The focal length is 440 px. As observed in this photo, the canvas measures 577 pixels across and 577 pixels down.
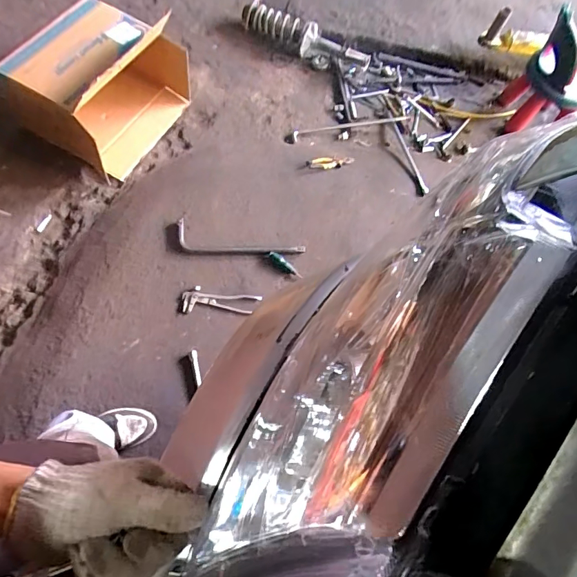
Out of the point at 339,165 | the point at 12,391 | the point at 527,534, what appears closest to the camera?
the point at 527,534

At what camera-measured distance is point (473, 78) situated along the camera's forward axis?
6.392 ft

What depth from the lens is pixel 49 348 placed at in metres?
1.29

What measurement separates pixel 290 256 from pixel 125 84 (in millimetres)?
1134

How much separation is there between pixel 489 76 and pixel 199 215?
55.94 inches

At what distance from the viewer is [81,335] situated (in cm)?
131.6

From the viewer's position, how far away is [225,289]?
143.2 cm

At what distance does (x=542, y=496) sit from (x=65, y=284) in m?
1.47

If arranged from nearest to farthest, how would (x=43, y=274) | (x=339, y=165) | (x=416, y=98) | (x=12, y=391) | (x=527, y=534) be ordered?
1. (x=527, y=534)
2. (x=12, y=391)
3. (x=43, y=274)
4. (x=339, y=165)
5. (x=416, y=98)

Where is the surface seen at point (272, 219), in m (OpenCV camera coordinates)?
(-0.054, -0.242, 1.537)

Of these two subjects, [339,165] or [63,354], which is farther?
[339,165]

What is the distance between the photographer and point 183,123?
1844 millimetres

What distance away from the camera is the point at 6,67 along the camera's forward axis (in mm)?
1303

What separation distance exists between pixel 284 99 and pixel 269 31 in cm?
37.3

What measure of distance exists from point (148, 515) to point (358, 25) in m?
2.17

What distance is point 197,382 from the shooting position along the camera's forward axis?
128.1 centimetres

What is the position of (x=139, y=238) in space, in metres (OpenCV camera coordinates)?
(-0.499, -0.168, 1.479)

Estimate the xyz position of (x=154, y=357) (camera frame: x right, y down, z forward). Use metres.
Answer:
(-0.397, 0.204, 1.312)

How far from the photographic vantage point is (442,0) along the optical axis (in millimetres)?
2057

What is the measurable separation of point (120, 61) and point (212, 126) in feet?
1.65

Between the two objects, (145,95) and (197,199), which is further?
(145,95)

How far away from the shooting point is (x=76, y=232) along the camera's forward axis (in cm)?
151.8

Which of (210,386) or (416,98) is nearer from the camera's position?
(210,386)
